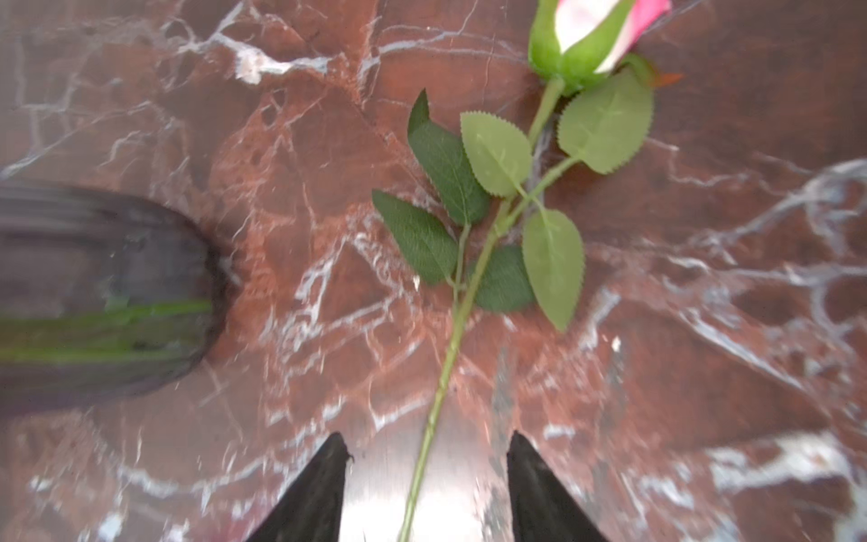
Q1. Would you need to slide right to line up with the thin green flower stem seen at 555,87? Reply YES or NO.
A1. YES

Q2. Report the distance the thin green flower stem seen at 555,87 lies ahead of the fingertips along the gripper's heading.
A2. 9.7 centimetres

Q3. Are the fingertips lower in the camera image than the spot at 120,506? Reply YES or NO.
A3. NO

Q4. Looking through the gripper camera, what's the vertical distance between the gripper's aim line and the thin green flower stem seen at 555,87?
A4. 9.7 centimetres up

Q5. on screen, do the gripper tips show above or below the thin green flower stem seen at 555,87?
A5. below

